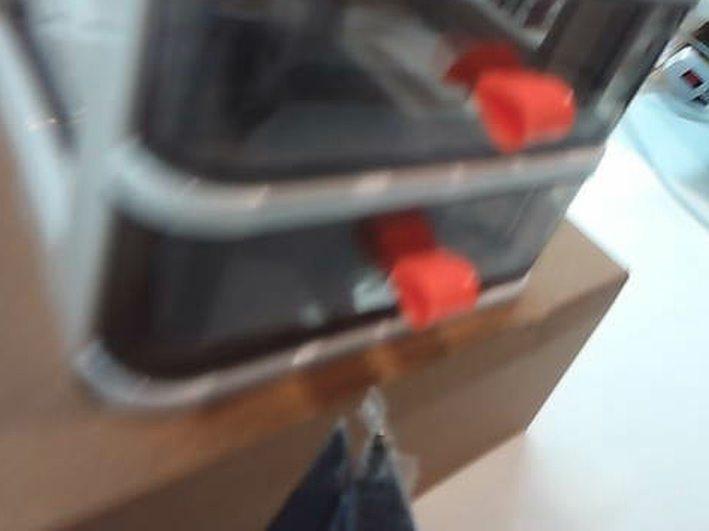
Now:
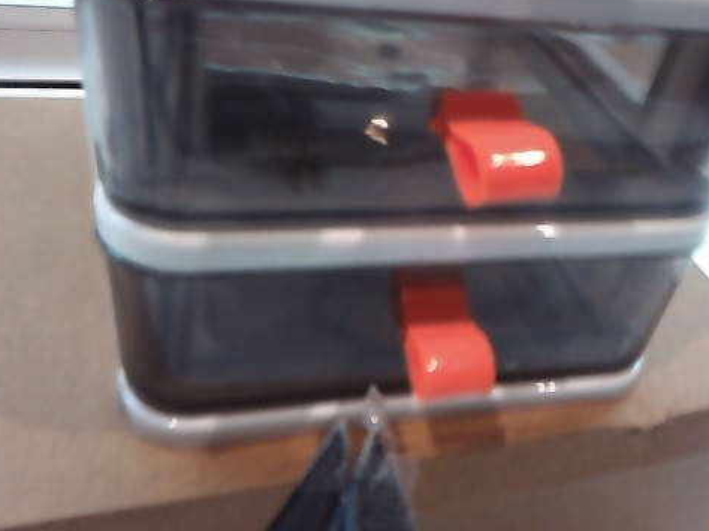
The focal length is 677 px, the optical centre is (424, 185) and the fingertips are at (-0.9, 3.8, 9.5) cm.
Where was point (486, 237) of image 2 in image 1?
[473, 176]
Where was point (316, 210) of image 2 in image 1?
[349, 160]
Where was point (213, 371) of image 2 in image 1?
[224, 331]
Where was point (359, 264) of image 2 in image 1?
[380, 210]
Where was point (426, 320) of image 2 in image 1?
[408, 254]
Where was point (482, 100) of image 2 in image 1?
[497, 53]
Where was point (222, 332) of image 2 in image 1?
[239, 291]
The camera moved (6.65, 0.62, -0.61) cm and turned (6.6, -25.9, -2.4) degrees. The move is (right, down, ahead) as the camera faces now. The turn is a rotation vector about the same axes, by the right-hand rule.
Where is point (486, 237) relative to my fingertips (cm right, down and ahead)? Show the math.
Same point in image 1: (473, 176)
Lens distortion: small
With the camera's turn undone = (473, 176) rotated by (-6.6, 25.9, 2.4) degrees = (816, 270)
Parallax in x = 816 - 486 = 330 px
Pixels from centre = 816 - 424 = 392 px
Depth = (focal length * move right - pixels from centre * move ahead) / parallax = (677 * 6.65 - 392 * (-0.61)) / 330 = (4502.05 - (-239.12)) / 330 = 4741.17 / 330 = 14.4 cm
Right of the camera = (x - centre x) * depth / focal length = (486 - 424) * 14.4 / 677 = 1.3 cm
Down from the camera = (y - centre y) * depth / focal length = (237 - 185) * 14.4 / 677 = 1.1 cm
Offset = (right, down, depth) - fingertips = (1.3, 1.1, 14.4) - (-0.9, 3.8, 9.5) = (2.2, -2.7, 4.9) cm
If I closed now, would that point be between the fingertips? no
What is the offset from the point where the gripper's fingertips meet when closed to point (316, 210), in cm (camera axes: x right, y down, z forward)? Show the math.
Same point in image 1: (349, 160)
Lens distortion: small
With the camera's turn undone = (349, 160) rotated by (-6.6, 25.9, 2.4) degrees = (665, 244)
Parallax in x = 665 - 316 = 349 px
Pixels from centre = 665 - 424 = 241 px
Depth = (focal length * move right - pixels from centre * move ahead) / parallax = (677 * 6.65 - 241 * (-0.61)) / 349 = (4502.05 - (-147.01)) / 349 = 4649.06 / 349 = 13.3 cm
Right of the camera = (x - centre x) * depth / focal length = (316 - 424) * 13.3 / 677 = -2.1 cm
Down from the camera = (y - centre y) * depth / focal length = (210 - 185) * 13.3 / 677 = 0.5 cm
Offset = (right, down, depth) - fingertips = (-2.1, 0.5, 13.3) - (-0.9, 3.8, 9.5) = (-1.2, -3.3, 3.8) cm
If I closed now, would that point be between the fingertips? no
